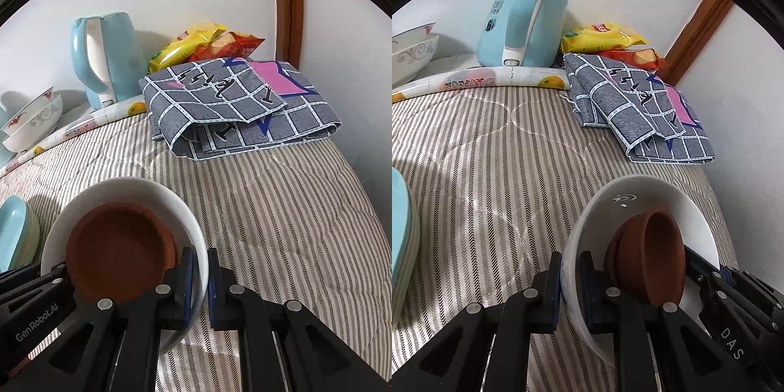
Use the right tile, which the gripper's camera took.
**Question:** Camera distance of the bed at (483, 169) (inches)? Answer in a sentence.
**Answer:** From the viewpoint of this photo, the bed at (483, 169) is 6in away.

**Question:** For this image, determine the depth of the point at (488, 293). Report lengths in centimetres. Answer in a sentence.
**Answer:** In this image, the depth of the point at (488, 293) is roughly 10cm.

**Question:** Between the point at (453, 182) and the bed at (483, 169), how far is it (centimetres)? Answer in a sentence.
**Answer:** From the bed at (483, 169) to the point at (453, 182) it is 3cm.

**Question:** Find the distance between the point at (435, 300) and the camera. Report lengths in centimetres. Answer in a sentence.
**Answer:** The depth of the point at (435, 300) is 8cm.

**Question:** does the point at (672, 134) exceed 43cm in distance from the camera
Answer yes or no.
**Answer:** No.

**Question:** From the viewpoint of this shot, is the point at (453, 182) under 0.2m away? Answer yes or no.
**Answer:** Yes.

